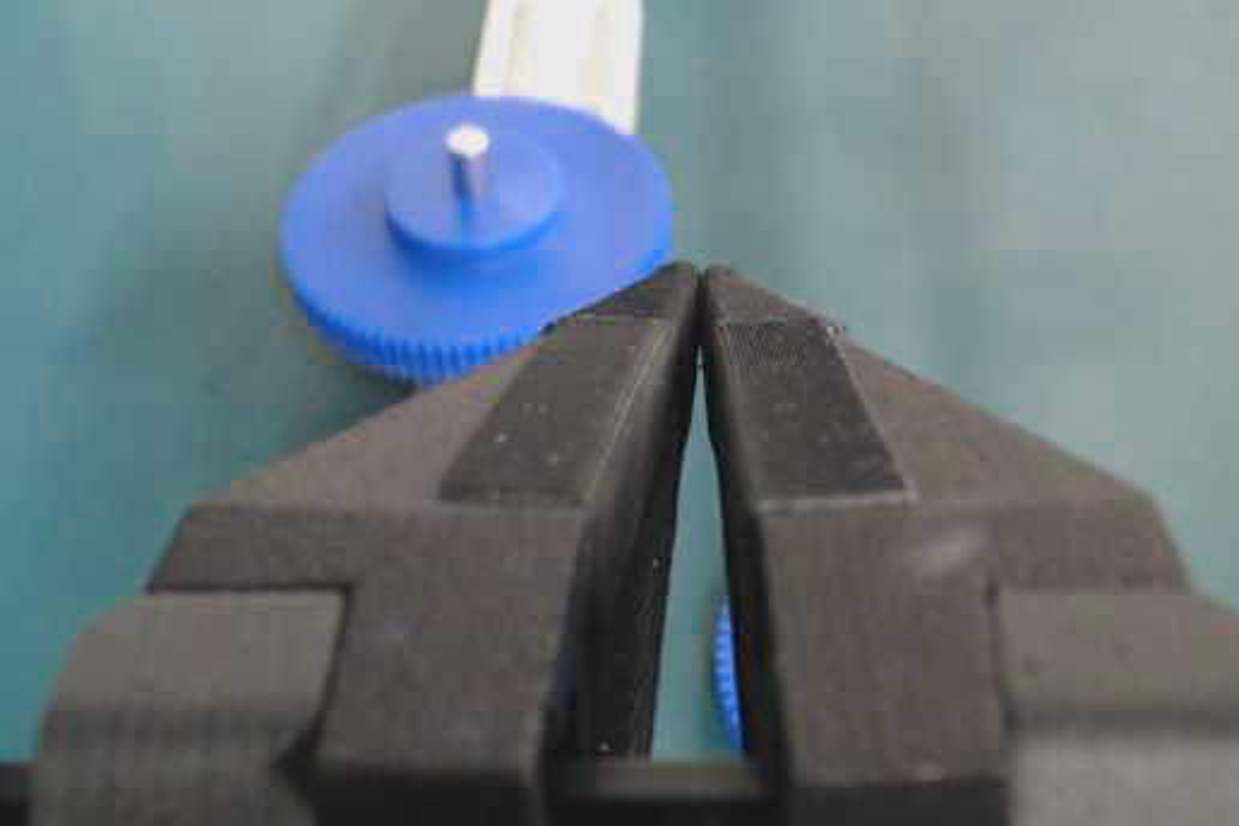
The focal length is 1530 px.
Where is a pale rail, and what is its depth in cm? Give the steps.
Pixel: (560, 42)
Edge pixels: (480, 40), (639, 48)
Size in the image = √((639 - 480)² + (48 - 40)²) = 159 px
Actual size ≈ 6.3 cm
Distance = focal length × actual size / size in the image = 1530 × 6.3 / 159 = 60.6 cm
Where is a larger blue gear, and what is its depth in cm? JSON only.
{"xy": [474, 234], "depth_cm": 44.7}
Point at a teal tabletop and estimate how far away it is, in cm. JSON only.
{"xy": [1060, 152], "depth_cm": 59.3}
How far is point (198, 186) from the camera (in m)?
0.57
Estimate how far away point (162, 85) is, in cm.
62.1
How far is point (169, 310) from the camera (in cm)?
51.9
